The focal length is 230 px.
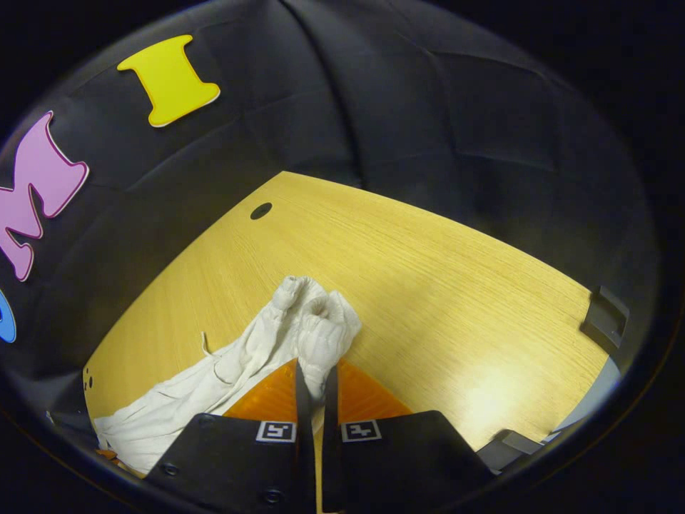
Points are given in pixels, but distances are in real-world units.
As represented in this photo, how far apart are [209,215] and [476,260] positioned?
1.824ft

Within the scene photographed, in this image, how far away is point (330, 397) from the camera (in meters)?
0.087

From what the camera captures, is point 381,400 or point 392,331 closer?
point 381,400

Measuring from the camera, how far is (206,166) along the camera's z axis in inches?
16.03

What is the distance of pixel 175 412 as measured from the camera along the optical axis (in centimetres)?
14.1

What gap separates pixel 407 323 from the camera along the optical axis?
0.626ft

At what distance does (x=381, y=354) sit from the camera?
0.178m

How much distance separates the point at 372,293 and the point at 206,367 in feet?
0.699

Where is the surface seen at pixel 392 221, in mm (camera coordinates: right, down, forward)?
(65, -52, 289)

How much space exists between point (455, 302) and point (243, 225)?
0.409m

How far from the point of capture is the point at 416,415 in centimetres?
6.3

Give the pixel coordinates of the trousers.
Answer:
(314,320)

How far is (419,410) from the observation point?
13.2 centimetres

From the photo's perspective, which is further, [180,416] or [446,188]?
[446,188]

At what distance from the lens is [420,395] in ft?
0.465

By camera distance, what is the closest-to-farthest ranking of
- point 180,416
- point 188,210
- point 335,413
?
point 335,413
point 180,416
point 188,210

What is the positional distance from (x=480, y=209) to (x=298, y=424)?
670mm

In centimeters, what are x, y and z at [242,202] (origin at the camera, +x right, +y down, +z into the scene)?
(-24.9, -15.9, 52.2)
